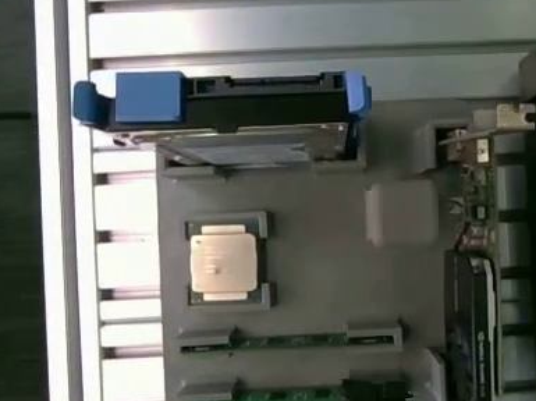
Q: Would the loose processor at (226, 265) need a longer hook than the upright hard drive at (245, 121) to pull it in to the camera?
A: yes
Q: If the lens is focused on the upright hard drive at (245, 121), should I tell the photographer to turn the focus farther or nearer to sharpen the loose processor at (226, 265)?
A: farther
